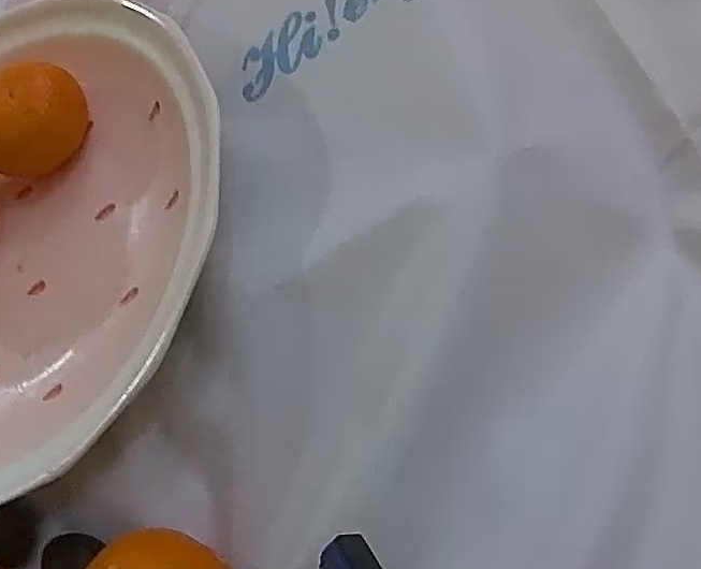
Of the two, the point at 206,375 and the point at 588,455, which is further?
the point at 206,375

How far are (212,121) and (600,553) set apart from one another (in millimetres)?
147

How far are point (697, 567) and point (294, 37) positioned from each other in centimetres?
17.9

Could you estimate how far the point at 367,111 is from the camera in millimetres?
179

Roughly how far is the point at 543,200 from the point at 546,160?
1.1 centimetres

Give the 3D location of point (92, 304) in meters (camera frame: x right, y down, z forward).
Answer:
(-0.083, 0.006, 0.203)

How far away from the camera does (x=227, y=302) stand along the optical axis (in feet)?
0.58

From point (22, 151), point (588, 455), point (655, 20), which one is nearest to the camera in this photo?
point (588, 455)

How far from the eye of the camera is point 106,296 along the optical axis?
202 mm

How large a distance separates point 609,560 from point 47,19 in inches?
9.99

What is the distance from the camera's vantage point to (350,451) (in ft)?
0.50

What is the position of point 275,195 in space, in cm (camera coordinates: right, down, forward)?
(-2.0, -2.5, 18.4)

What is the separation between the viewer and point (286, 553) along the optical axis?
15.0 cm

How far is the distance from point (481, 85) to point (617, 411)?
0.283 feet

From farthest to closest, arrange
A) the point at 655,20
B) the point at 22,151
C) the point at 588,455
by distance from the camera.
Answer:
the point at 22,151
the point at 655,20
the point at 588,455

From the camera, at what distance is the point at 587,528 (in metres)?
0.13

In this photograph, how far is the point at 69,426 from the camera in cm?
17.1

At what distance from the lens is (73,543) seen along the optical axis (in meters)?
0.17

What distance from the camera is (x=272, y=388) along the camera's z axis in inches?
6.53

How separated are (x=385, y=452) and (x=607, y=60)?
4.84 inches

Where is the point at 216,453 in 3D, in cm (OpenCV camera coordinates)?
(-3.5, 4.4, 16.8)

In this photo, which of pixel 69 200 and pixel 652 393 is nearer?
pixel 652 393

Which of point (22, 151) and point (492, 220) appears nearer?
point (492, 220)
